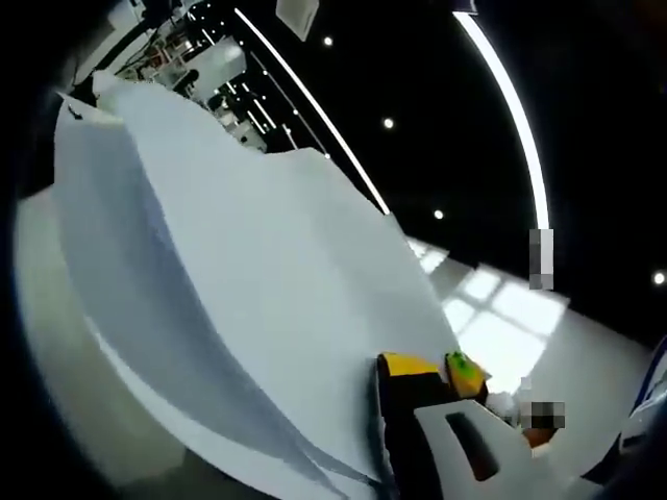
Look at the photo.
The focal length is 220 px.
<question>which one closer to camera, pixel x=445, y=302 or pixel x=449, y=355?</question>
<answer>pixel x=449, y=355</answer>
<question>what depth is pixel x=519, y=361 at
Use centimetres. No need to be exact. Say it as you would aloud.</question>
<answer>one hundred seventy centimetres</answer>
<question>closer to camera: pixel x=520, y=372 or pixel x=438, y=254?</question>
<answer>pixel x=520, y=372</answer>
<question>How far would I have to move to get from pixel x=449, y=355 to pixel x=519, y=361 in a straight line, in centimetres? No need to be exact. Say it as you would aloud.</question>
<answer>two hundred sixty-two centimetres</answer>
